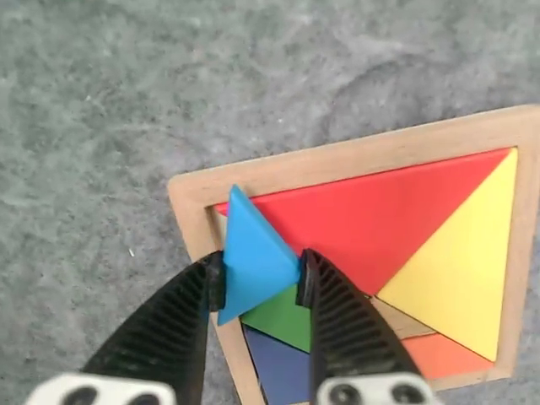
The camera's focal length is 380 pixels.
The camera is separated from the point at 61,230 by 5.5 in.
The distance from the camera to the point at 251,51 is 4.9 in.
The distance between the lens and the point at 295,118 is 5.3 in.
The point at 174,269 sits 6.0 in from the camera.
